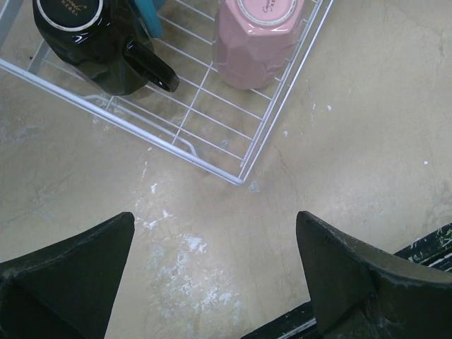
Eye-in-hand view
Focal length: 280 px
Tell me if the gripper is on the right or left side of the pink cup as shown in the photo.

left

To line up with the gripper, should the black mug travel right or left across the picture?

right

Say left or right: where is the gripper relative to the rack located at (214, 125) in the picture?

right

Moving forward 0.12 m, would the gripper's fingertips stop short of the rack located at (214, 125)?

Yes.

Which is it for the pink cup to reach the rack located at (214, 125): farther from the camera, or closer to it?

farther

